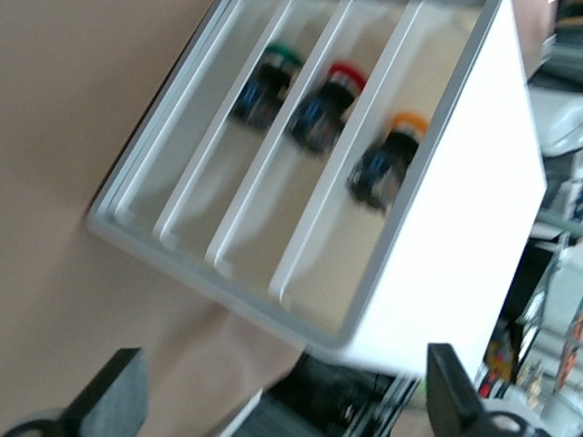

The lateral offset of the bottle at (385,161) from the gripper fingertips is 0.059 m to the right.
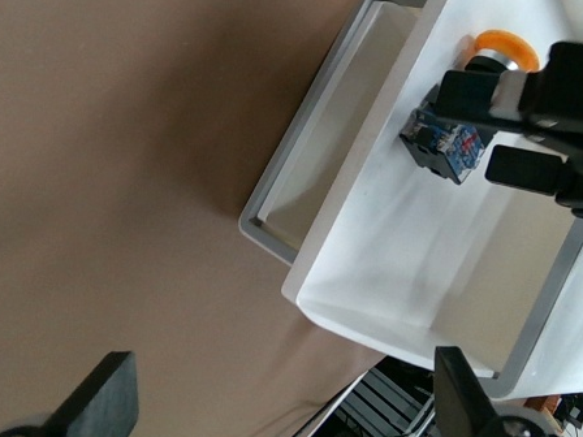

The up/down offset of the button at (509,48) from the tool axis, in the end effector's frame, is 0.121 m up.
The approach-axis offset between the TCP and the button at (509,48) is 0.139 m.
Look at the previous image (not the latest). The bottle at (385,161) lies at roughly 0.380 m from the camera.
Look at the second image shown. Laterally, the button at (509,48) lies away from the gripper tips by 0.120 m to the right.
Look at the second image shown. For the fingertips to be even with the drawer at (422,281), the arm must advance 0.202 m.
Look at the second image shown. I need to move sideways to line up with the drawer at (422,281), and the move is 0.084 m to the right.
